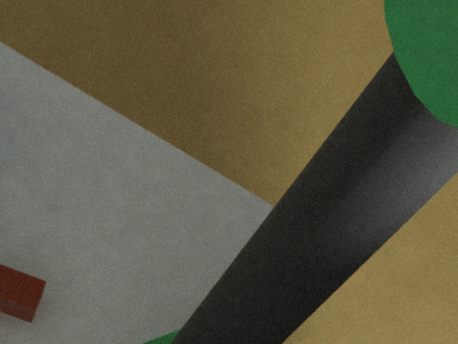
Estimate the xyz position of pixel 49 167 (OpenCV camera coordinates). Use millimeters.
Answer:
(-145, -4, 1263)

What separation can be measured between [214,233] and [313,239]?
545 mm

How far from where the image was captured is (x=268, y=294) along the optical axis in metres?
0.806

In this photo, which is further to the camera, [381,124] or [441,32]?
[381,124]

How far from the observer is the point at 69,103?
1.289m

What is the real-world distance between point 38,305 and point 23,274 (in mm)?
34

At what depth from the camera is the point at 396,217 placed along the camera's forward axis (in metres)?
0.678

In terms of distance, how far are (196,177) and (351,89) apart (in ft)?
3.597

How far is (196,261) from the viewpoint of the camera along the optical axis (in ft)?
4.118

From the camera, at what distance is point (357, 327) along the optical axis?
7.218ft

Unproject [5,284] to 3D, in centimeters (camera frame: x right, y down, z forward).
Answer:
(-16.9, 8.4, 118.1)

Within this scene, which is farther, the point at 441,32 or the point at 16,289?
the point at 16,289

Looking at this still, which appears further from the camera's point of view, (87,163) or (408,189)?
(87,163)

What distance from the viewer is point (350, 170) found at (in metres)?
0.660

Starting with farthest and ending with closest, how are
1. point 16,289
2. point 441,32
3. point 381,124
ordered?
point 16,289 → point 381,124 → point 441,32

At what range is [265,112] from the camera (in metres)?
2.309

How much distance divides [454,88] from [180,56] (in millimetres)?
1796

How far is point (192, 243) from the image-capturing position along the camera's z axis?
1.261m

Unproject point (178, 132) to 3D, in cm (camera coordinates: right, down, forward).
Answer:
(-7.3, -5.6, 226.6)

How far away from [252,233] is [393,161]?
651 millimetres

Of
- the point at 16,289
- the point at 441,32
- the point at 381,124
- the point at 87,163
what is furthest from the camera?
the point at 87,163

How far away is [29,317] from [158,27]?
1.180m

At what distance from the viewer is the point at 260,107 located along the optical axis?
2310 mm
